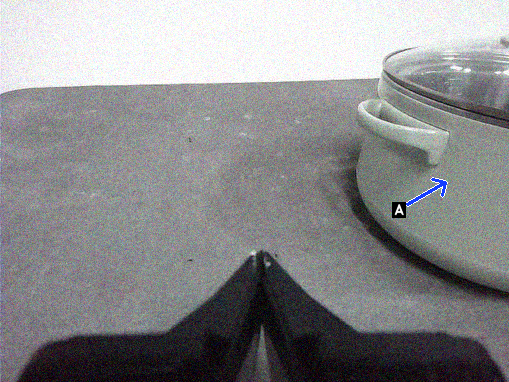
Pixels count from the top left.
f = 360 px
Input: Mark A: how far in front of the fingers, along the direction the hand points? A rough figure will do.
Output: 12 cm.
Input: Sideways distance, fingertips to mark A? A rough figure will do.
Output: 13 cm to the right.
